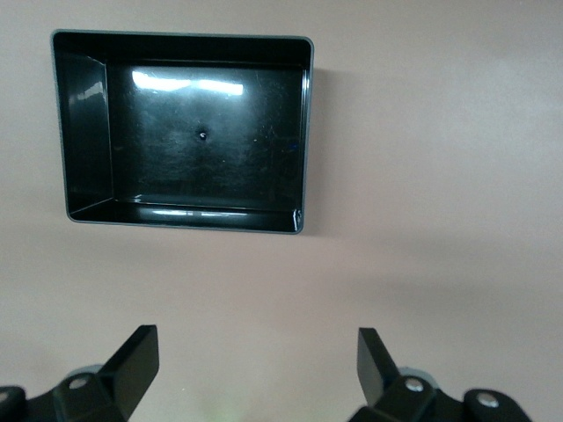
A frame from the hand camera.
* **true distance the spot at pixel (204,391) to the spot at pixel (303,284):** 276 mm
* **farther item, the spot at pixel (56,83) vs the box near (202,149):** the box near (202,149)
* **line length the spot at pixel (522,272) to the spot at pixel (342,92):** 404 mm
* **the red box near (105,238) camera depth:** red box not found
